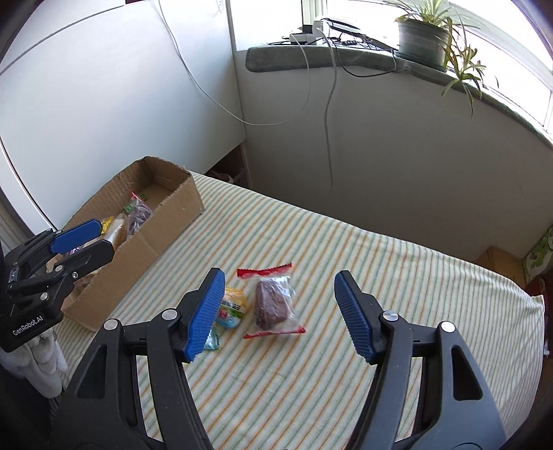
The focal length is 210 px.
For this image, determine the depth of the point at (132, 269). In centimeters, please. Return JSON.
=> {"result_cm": 20.9}
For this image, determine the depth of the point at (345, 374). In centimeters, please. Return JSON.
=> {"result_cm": 14.7}
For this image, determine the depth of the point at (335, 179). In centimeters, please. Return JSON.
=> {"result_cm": 61.3}
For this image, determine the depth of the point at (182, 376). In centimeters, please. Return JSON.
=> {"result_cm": 4.6}
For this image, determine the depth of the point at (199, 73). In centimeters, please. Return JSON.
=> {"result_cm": 42.1}
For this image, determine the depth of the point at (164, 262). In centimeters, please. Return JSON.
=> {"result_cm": 24.2}
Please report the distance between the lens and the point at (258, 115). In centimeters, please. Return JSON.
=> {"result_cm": 60.0}
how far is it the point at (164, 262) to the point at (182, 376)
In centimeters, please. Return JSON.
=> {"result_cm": 22.8}
